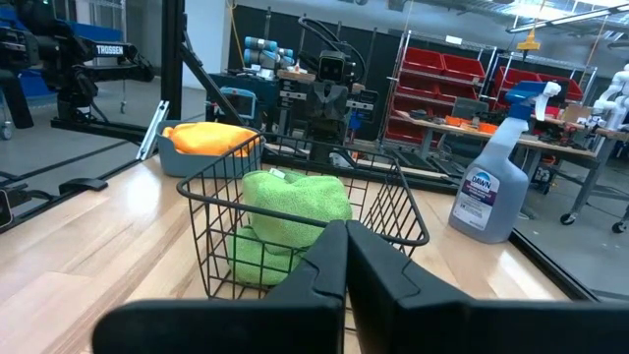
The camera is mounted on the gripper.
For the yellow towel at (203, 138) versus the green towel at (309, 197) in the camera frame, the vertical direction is up.
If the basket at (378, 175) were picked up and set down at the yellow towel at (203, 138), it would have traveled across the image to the left.
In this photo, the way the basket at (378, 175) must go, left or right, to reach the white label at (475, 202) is right.
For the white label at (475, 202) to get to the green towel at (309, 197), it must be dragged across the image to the left.
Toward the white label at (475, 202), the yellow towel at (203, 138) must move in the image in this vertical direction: down.
